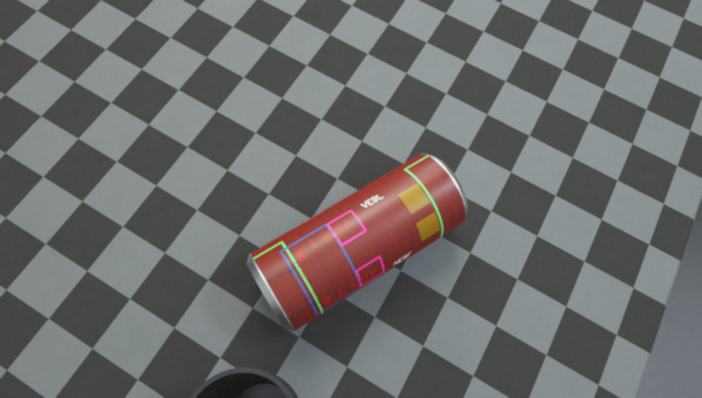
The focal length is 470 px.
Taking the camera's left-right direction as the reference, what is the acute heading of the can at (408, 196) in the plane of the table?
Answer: 33 degrees
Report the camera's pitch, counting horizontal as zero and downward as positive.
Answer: 69 degrees
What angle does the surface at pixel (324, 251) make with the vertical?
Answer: 87 degrees
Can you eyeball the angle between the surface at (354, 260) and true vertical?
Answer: 57 degrees
